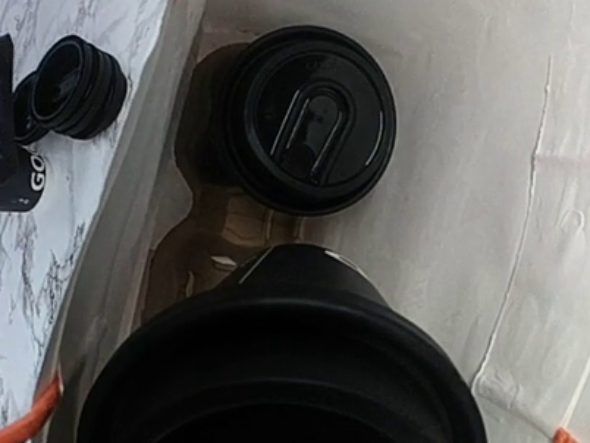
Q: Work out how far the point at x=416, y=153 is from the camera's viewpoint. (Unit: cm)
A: 33.1cm or so.
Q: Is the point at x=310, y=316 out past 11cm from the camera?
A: no
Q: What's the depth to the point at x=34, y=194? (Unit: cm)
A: That's 45.8cm.
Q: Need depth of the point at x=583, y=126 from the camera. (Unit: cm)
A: Approximately 28.7cm.
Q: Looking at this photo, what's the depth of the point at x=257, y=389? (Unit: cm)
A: Approximately 7.2cm.
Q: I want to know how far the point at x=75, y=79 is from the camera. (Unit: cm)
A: 41.9cm.
